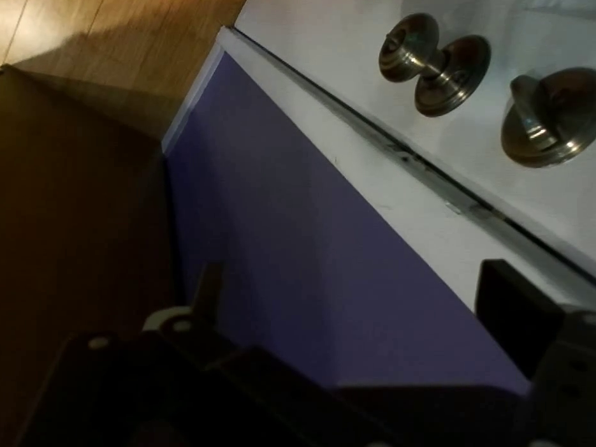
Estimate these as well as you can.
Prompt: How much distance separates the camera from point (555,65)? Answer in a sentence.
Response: The camera is separated from point (555,65) by 30.3 centimeters.

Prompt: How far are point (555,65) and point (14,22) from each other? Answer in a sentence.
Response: As the crow flies, point (555,65) to point (14,22) is 107.0 centimeters.

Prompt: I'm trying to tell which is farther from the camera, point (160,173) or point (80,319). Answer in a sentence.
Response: Of point (160,173) and point (80,319), the camera is farther from point (160,173).

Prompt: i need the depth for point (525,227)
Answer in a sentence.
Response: The distance from the camera to point (525,227) comes out to 27.4 centimeters.

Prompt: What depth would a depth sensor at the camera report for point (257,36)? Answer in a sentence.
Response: The picture puts point (257,36) at a depth of 90.2 centimeters.

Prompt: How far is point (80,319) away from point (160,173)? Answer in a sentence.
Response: The distance from point (80,319) to point (160,173) is 55.7 centimeters.

